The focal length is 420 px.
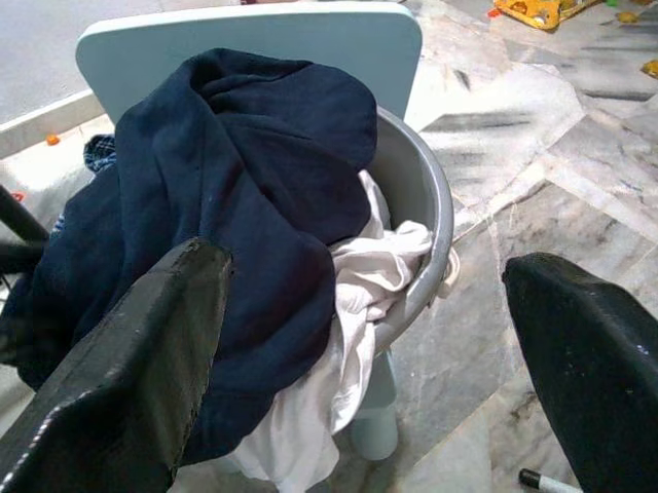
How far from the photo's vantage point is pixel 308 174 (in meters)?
0.285

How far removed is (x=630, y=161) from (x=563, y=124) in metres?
0.211

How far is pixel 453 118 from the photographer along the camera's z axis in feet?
4.211

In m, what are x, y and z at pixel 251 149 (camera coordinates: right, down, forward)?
(-0.051, -0.063, 0.270)

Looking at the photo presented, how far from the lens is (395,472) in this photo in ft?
2.430

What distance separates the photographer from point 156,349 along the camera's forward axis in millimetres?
63

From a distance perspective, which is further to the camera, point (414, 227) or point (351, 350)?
point (414, 227)

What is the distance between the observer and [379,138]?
1.380ft

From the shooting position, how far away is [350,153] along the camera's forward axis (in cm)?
31.0

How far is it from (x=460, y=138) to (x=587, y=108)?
438 mm

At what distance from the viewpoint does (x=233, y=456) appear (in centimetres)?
28.6

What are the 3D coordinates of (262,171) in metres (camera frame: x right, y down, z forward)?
(-0.043, -0.048, 0.265)

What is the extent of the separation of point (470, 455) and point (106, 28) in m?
0.847

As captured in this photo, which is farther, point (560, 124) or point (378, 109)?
point (560, 124)

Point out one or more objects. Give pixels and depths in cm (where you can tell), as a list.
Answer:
- white garment (360, 308): 27.1 cm
- pen (544, 481)

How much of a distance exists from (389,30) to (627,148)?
3.555ft

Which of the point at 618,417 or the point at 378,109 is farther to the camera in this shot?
the point at 378,109

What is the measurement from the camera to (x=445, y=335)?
2.906ft
